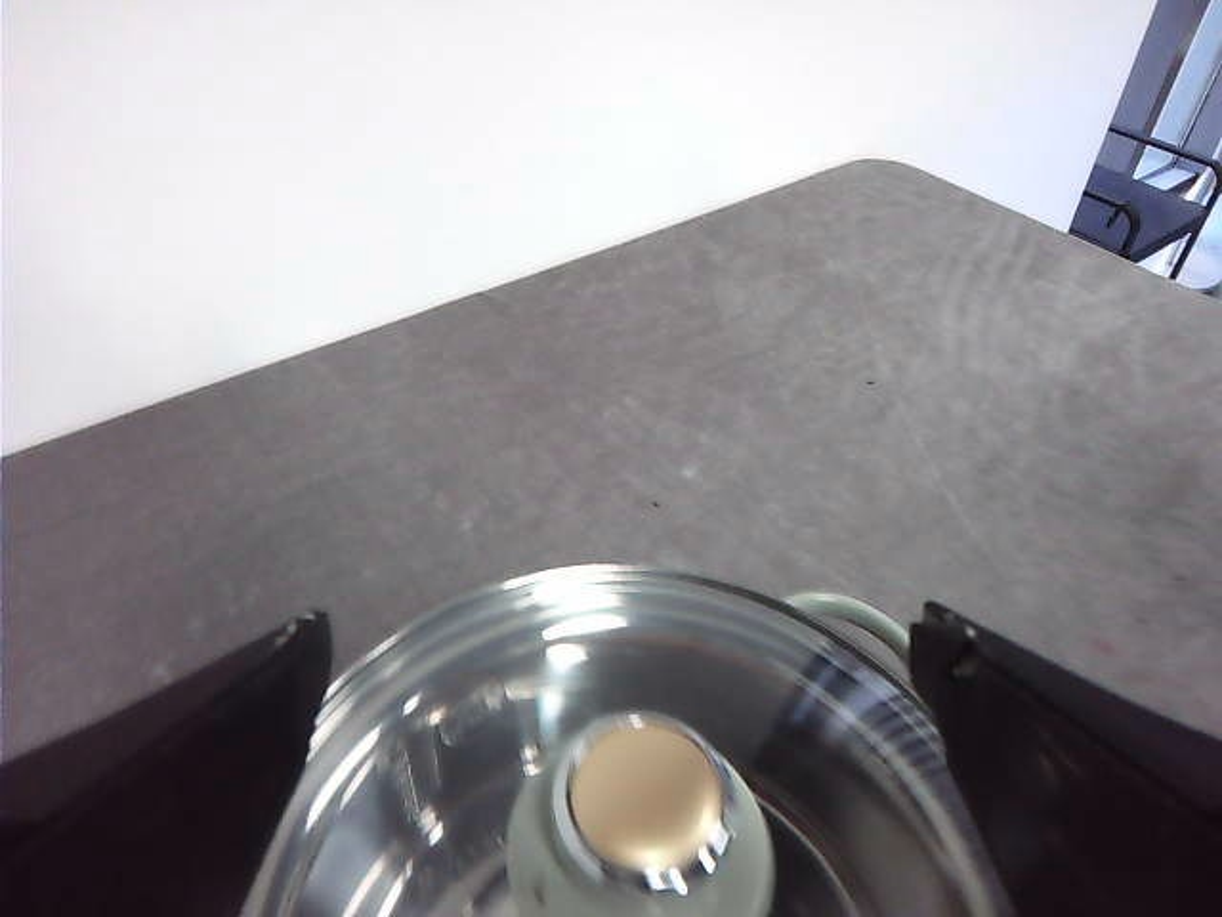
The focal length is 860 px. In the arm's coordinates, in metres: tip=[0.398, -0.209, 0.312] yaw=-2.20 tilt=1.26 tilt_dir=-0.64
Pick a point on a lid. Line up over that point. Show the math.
Lid: at (631, 763)
Where the gripper would land: below the picture
Error right in the picture ≈ 0.004 m
Error up in the picture ≈ 0.044 m
Picture right, in the arm's axes = (cos(yaw), sin(yaw)) = (cos(-2.20), sin(-2.20)) = (-0.589, -0.808)
Picture up, in the arm's axes = (-sin(yaw), cos(yaw)) = (0.808, -0.589)
Move = error right * picture right + error up * picture up = 0.004 * (-0.589, -0.808) + 0.044 * (0.808, -0.589) = (0.033, -0.029) m
Goal = tip + move = (0.398, -0.209) + (0.033, -0.029) = (0.431, -0.238) m
Length of the move = sqrt(0.033^2 + (-0.029)^2) = 0.044 m
Lined up already (within 0.02 m)? 0.044 >= 0.02, so no
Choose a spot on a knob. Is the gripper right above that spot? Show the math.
Knob: at (652, 805)
Where the gripper would land: below the picture
Error right in the picture ≈ 0.009 m
Error up in the picture ≈ 0.033 m
Picture right, in the arm's axes = (cos(yaw), sin(yaw)) = (cos(-2.20), sin(-2.20)) = (-0.589, -0.808)
Picture up, in the arm's axes = (-sin(yaw), cos(yaw)) = (0.808, -0.589)
Move = error right * picture right + error up * picture up = 0.009 * (-0.589, -0.808) + 0.033 * (0.808, -0.589) = (0.021, -0.027) m
Goal = tip + move = (0.398, -0.209) + (0.021, -0.027) = (0.419, -0.236) m
Length of the move = sqrt(0.021^2 + (-0.027)^2) = 0.034 m
Lined up (within 0.02 m)? 0.034 >= 0.02, so no
